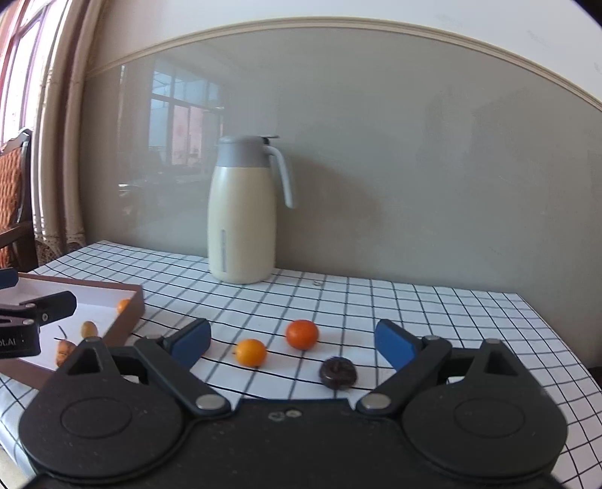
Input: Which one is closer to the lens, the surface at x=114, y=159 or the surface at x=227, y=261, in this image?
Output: surface at x=227, y=261
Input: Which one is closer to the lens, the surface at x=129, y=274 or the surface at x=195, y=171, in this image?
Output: surface at x=129, y=274
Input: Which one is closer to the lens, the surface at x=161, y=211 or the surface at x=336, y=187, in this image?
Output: surface at x=336, y=187
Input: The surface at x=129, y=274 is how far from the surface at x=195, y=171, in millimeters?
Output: 284
